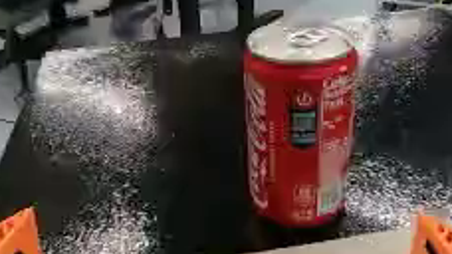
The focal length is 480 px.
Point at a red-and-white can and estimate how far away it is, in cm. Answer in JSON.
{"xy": [298, 66], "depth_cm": 22.8}
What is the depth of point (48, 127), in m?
0.39
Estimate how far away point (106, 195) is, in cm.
31.0
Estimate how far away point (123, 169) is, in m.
0.33
